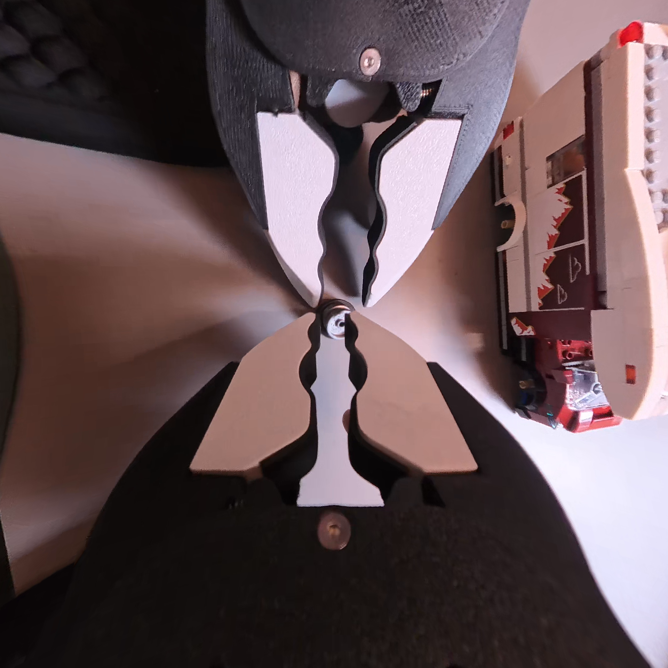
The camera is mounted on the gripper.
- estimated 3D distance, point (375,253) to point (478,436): 9 centimetres
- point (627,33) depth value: 11 centimetres
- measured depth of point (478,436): 7 centimetres
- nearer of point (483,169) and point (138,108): point (138,108)
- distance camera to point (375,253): 13 centimetres
